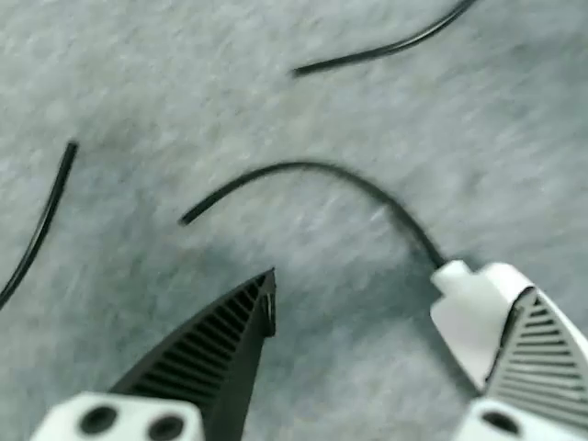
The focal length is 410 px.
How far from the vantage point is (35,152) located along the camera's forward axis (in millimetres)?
210

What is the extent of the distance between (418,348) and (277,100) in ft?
0.389

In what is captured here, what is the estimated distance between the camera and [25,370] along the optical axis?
0.646 feet

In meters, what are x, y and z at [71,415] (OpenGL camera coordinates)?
(-0.036, -0.031, -0.067)

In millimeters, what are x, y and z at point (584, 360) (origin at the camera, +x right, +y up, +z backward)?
(60, -29, -86)

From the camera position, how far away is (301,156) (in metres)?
0.179

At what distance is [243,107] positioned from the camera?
0.187 metres

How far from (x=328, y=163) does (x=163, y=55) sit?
0.098 m

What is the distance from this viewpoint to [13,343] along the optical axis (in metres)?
0.200

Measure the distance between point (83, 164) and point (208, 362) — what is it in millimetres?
153

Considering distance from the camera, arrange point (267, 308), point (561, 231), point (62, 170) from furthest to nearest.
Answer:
point (62, 170) > point (561, 231) > point (267, 308)

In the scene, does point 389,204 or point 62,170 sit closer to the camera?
point 389,204

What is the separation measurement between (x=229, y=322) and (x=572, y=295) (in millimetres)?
125

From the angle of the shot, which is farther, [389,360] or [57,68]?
[57,68]

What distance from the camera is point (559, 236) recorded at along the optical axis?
0.153 meters

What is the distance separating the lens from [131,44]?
204 millimetres

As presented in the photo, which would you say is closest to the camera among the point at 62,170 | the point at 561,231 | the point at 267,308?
the point at 267,308

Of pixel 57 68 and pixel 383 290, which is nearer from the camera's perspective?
pixel 383 290

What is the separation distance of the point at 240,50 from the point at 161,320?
0.416 ft

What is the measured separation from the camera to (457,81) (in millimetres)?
168

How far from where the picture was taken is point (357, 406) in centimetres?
16.2

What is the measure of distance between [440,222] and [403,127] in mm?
42

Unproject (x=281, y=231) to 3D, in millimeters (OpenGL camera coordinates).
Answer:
(-5, -4, -177)
